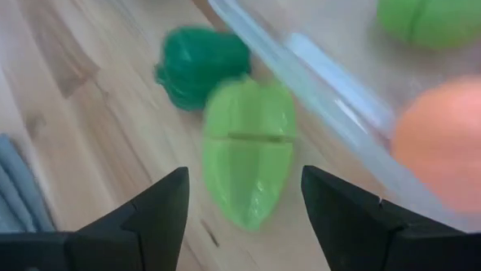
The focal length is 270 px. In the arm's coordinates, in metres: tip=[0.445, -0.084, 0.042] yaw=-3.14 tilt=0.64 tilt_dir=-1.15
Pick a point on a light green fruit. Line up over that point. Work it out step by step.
Light green fruit: at (249, 129)
Where the gripper would land: (257, 177)
Offset right in the image ≈ -0.003 m
Offset up in the image ≈ 0.024 m
Image right, in the arm's axes = (cos(yaw), sin(yaw)) = (cos(-3.14), sin(-3.14)) = (-1.000, -0.002)
Image up, in the arm's axes = (-sin(yaw), cos(yaw)) = (0.002, -1.000)
Move = offset right * image right + offset up * image up = -0.003 * (-1.000, -0.002) + 0.024 * (0.002, -1.000) = (0.003, -0.024) m
Target = tip + move = (0.445, -0.084) + (0.003, -0.024) = (0.448, -0.108) m
Length of the move = sqrt(0.003^2 + (-0.024)^2) = 0.024 m
Lined up already (within 0.02 m)? 0.024 >= 0.02, so no
